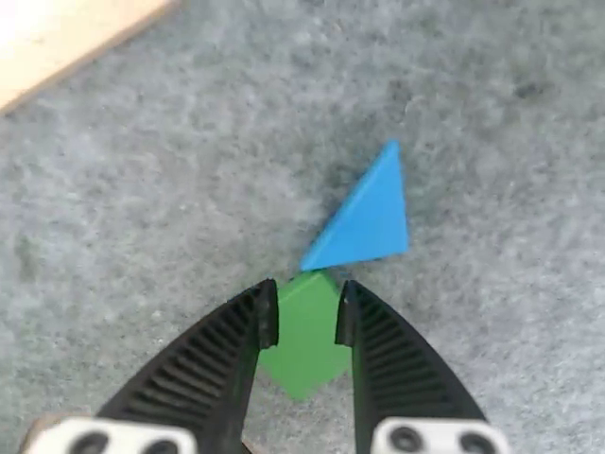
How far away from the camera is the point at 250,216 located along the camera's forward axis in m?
0.139

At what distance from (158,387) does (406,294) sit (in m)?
0.093

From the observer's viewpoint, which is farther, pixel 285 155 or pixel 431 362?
pixel 285 155

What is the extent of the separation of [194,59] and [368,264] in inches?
3.32

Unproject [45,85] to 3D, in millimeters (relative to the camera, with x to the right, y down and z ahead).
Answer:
(-72, -39, 123)

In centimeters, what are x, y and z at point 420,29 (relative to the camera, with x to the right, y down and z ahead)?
(3.4, -5.4, 12.1)

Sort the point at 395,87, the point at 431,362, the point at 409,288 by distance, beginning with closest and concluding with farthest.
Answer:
the point at 431,362 < the point at 395,87 < the point at 409,288

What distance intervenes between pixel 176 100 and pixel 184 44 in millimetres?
15

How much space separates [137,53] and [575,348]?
18.1 centimetres

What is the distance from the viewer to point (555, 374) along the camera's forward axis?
0.544 ft

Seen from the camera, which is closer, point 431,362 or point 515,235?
point 431,362

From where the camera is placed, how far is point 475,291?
15.2cm

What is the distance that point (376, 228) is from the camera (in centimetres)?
13.2

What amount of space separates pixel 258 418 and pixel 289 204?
89 millimetres

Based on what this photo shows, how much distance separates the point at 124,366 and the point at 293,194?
0.298 feet

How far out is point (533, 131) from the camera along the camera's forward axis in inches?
5.22

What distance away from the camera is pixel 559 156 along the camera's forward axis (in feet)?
0.446

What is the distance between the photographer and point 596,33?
4.85 inches

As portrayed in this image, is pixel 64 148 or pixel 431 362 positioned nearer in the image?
pixel 431 362

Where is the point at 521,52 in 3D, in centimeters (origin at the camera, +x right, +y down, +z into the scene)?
(6.4, -4.9, 12.4)

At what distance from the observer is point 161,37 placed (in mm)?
119

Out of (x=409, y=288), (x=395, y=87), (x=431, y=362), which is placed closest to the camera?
(x=431, y=362)

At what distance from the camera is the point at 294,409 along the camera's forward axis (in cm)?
16.7
